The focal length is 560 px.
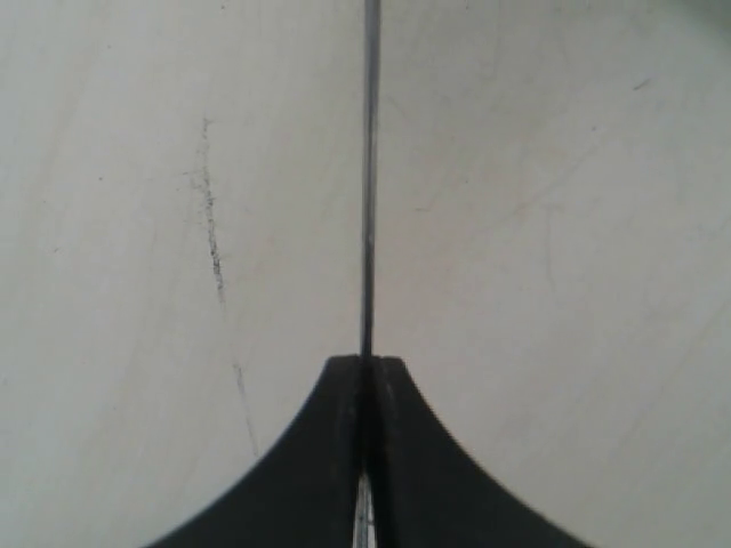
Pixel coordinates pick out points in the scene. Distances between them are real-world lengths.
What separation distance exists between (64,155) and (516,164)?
0.16 m

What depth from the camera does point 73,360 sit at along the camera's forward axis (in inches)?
8.86

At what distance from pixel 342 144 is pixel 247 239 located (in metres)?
0.05

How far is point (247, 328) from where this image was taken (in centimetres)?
20.6

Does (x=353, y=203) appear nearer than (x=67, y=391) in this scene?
Yes

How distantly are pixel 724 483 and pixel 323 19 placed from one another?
0.20 meters

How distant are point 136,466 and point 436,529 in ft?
0.69

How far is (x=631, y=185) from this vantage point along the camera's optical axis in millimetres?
168

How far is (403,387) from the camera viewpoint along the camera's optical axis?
100 millimetres

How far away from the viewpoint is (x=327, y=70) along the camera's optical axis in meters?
0.18

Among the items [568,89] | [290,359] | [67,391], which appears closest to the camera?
[568,89]

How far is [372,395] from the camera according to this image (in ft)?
0.32

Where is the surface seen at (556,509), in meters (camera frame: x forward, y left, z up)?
(0.201, -0.068, -0.092)

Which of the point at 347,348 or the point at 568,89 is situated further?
the point at 347,348

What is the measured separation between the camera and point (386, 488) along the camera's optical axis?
0.247 feet

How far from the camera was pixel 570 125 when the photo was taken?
167 millimetres

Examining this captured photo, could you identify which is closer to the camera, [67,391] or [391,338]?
[391,338]

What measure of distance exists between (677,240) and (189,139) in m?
0.16

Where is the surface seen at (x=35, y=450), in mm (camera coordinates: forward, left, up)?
(242, 140, -86)

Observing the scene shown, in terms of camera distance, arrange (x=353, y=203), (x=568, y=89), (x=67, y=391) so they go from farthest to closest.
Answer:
(x=67, y=391), (x=353, y=203), (x=568, y=89)

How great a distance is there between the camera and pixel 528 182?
173mm

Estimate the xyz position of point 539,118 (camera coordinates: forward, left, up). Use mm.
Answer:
(168, -52, 39)

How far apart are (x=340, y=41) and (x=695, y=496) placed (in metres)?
0.19
